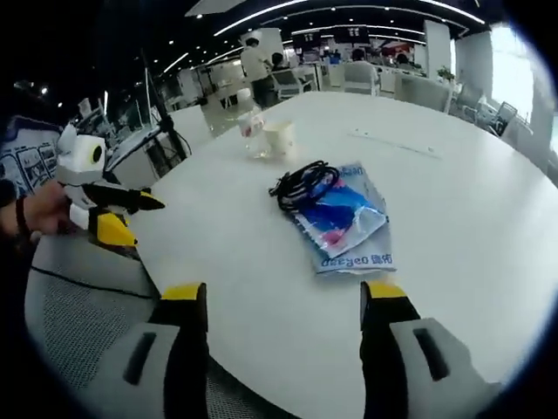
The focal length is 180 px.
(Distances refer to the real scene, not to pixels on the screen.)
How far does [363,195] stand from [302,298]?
0.610 ft

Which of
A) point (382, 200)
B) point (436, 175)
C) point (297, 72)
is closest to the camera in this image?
point (382, 200)

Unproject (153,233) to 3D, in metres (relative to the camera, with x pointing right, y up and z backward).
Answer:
(-0.284, -0.060, -0.330)

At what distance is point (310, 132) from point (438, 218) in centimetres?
41.5

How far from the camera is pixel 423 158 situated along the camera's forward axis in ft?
1.124

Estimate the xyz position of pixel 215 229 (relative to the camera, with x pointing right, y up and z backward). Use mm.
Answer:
(-117, -40, -306)

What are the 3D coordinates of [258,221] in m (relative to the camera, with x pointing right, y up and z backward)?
(-0.039, -0.025, -0.301)

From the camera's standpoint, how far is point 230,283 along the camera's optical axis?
229 mm

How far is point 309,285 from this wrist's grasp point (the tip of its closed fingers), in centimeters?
9.4

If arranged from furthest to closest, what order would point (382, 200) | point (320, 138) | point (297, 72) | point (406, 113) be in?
point (297, 72)
point (406, 113)
point (320, 138)
point (382, 200)

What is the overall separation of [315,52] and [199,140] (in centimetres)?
277.4

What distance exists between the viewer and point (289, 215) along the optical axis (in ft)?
0.977

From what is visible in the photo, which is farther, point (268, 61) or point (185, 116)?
point (268, 61)

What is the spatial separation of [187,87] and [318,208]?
20.141 ft

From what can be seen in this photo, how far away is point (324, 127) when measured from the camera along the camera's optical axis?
52.9 cm

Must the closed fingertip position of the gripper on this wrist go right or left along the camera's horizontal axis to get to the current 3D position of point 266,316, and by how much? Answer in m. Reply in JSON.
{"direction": "left", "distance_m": 0.030}

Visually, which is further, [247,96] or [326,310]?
[247,96]

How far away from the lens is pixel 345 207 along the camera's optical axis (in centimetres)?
22.3

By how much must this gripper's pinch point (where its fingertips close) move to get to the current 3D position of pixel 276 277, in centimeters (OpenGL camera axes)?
(-1.9, -3.6, -9.7)

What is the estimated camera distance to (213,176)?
434 millimetres

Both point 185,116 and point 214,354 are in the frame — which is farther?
point 185,116

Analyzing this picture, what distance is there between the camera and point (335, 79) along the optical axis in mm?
3545

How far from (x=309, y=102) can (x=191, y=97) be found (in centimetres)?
552.2

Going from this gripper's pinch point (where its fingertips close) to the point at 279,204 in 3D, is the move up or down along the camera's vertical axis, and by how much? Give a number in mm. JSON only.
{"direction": "up", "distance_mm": 58}

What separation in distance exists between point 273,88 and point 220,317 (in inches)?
140.38

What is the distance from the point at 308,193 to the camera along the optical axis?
0.899 feet

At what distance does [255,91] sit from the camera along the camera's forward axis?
10.300 ft
